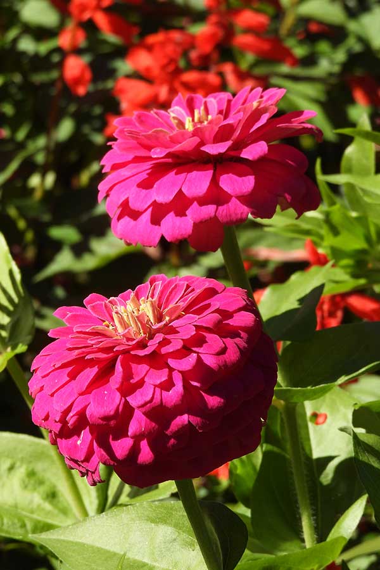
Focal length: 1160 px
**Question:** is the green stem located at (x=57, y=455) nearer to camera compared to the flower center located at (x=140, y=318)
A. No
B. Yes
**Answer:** A. No

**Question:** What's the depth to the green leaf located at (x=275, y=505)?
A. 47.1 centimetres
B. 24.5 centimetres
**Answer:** A. 47.1 centimetres

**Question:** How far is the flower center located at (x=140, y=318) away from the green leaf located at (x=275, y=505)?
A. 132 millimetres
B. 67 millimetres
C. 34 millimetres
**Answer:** A. 132 millimetres

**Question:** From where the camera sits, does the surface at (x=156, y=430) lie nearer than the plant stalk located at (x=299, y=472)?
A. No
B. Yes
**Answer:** B. Yes

